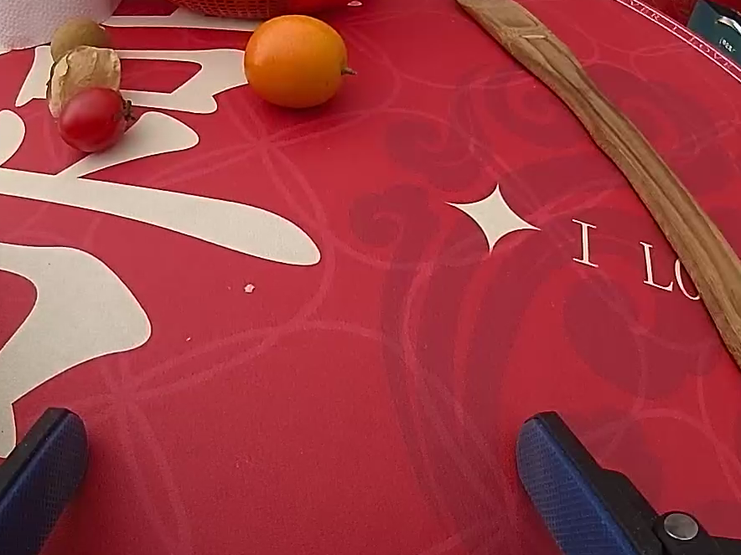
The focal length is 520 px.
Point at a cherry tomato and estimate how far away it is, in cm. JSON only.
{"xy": [91, 122], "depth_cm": 15.8}
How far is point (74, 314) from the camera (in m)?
0.13
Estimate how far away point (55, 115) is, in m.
0.17
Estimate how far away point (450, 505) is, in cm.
10.3
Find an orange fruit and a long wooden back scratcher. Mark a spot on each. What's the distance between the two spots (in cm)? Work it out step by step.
Orange fruit: at (296, 54), depth ≈ 16.1 cm
Long wooden back scratcher: at (724, 285), depth ≈ 12.8 cm
Difference in the image plane ≈ 16.0 cm
Depth difference = 16.1 - 12.8 = 3.3 cm
Total distance = sqrt(difference in the image plane^2 + depth difference^2) = sqrt(16.0^2 + 3.3^2) = 16.3 cm
